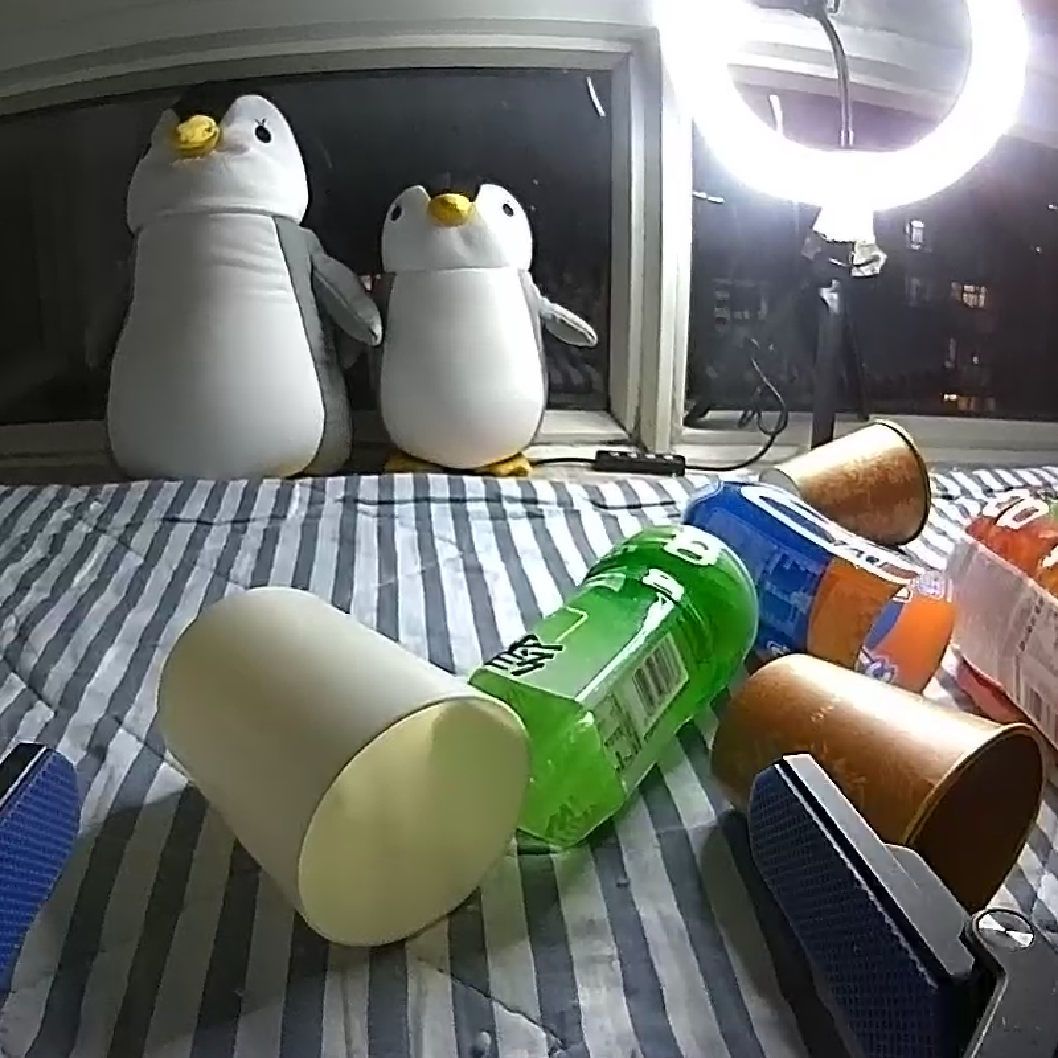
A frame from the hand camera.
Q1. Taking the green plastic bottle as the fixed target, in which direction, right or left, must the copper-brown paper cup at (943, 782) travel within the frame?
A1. left

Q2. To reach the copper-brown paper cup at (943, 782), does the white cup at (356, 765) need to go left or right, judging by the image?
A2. right

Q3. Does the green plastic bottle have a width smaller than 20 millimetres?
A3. no

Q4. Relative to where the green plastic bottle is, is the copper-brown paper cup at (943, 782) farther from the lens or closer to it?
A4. closer

